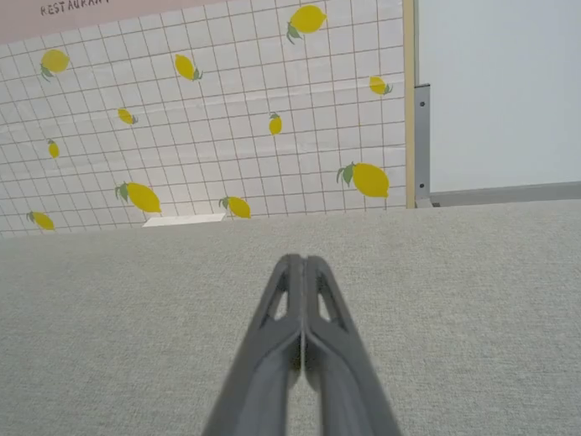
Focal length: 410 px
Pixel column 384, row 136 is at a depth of 90.7 centimeters.
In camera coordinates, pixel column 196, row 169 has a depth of 102.7 centimeters.
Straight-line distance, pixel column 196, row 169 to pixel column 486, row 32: 74.2 centimeters.
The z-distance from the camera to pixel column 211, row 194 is 105.2 centimeters.
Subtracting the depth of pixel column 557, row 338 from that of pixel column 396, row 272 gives 8.6 centimeters.
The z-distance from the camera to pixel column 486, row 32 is 94.1 centimeters.
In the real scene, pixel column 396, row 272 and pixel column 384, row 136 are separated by 61.8 centimeters, point to point.
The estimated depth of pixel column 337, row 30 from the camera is 83.4 centimeters.
